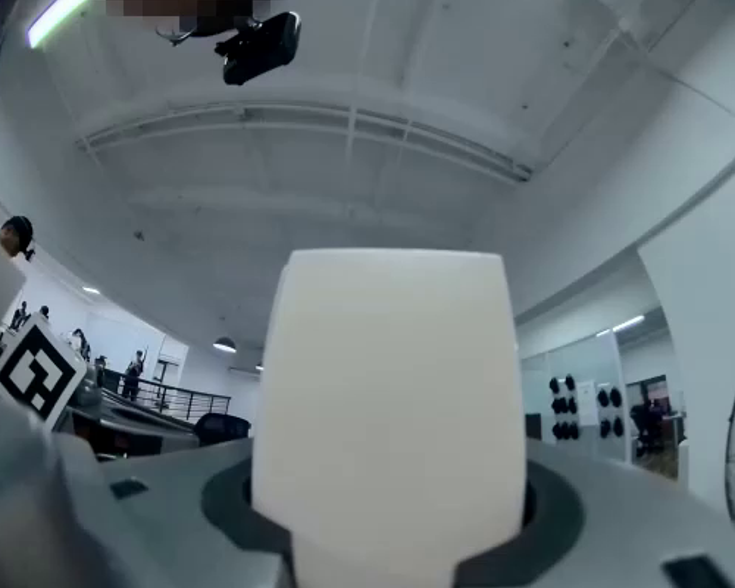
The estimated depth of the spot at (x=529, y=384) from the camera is 334.4 cm.
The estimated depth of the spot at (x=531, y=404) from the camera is 317.4 cm.
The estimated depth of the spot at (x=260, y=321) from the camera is 619.9 cm.
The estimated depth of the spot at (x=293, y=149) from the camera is 222.7 cm.
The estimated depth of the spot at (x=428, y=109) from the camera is 150.1 cm.
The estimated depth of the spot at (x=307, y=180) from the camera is 259.6 cm.
